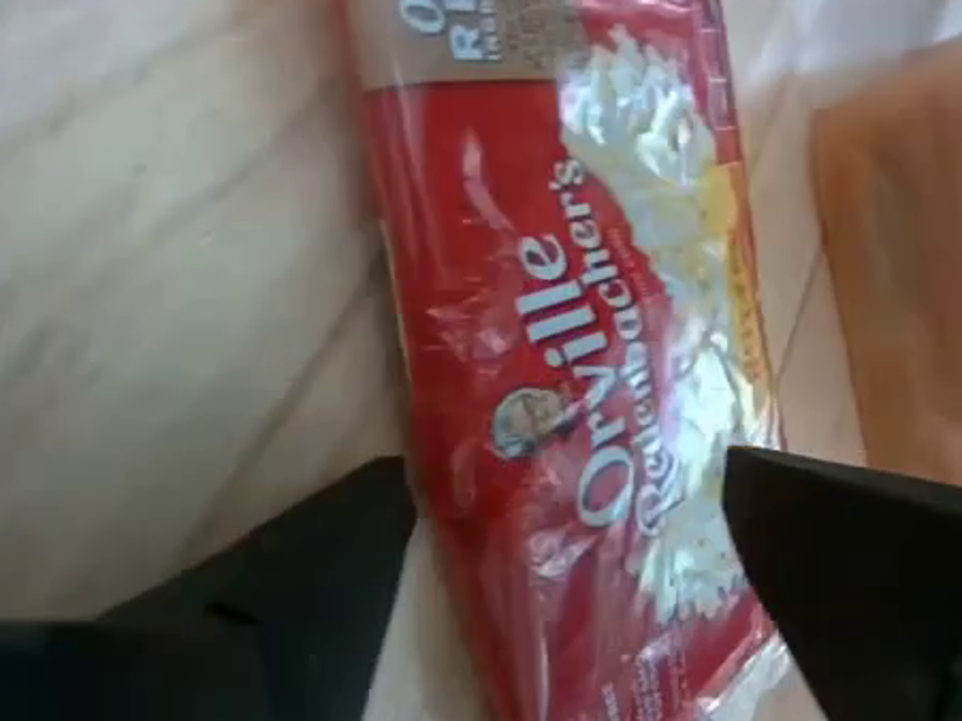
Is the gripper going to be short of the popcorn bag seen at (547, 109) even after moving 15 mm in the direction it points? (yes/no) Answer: Yes.
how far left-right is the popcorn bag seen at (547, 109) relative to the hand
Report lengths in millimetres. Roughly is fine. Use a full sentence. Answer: The lateral move that lines the hand up with the popcorn bag seen at (547, 109) is 1 mm left.
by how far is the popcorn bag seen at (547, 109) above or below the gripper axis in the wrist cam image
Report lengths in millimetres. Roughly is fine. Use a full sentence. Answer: For the arm to point straight at the popcorn bag seen at (547, 109), its up/down shift in the gripper's own frame is 56 mm up.
